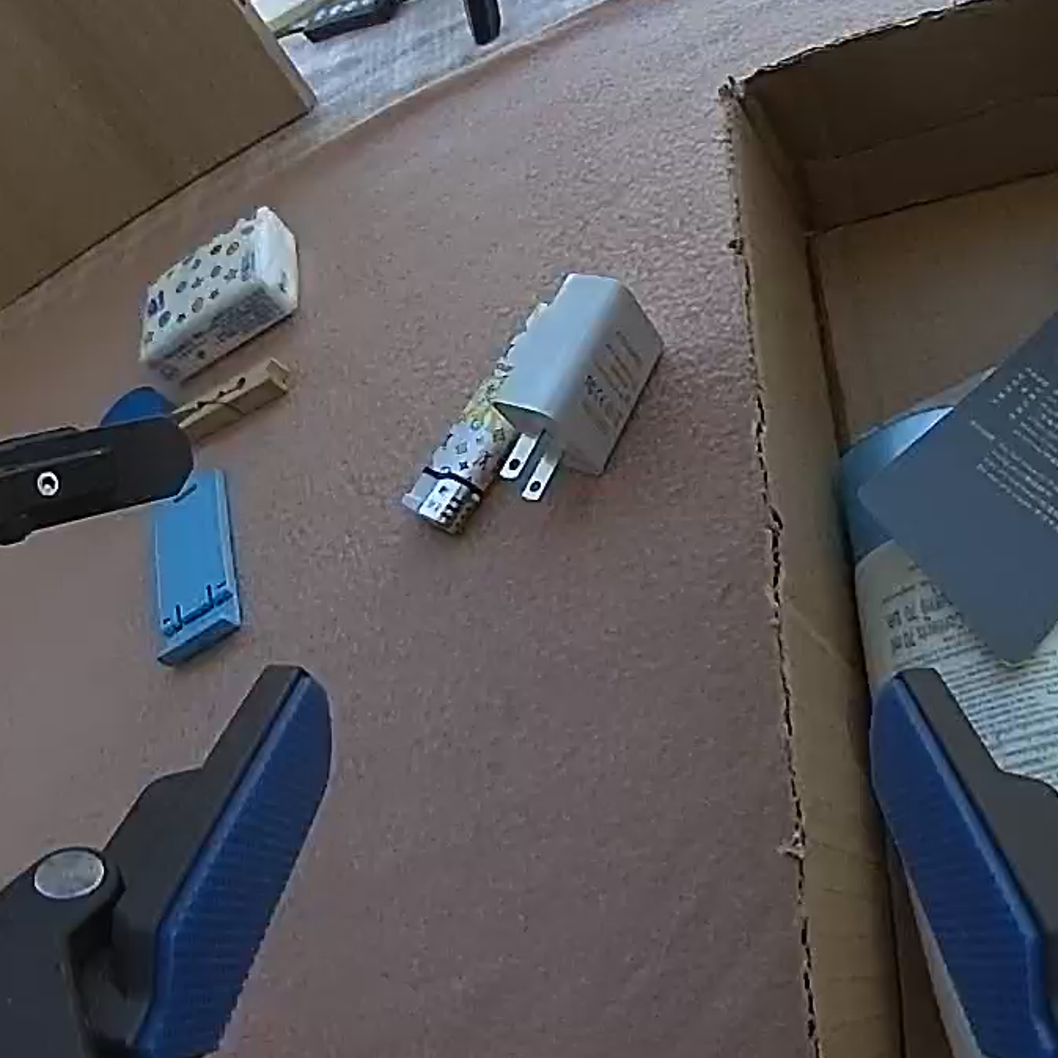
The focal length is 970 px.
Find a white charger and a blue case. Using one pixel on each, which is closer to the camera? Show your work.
White charger: pixel (587, 356), depth ≈ 26.8 cm
Blue case: pixel (194, 527), depth ≈ 35.1 cm
Depths: 26.8 < 35.1
Closer to the camera: white charger
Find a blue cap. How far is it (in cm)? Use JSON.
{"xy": [909, 426], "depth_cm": 21.3}
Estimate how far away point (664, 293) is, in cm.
31.2
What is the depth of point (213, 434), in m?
0.383
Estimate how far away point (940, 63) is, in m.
0.242
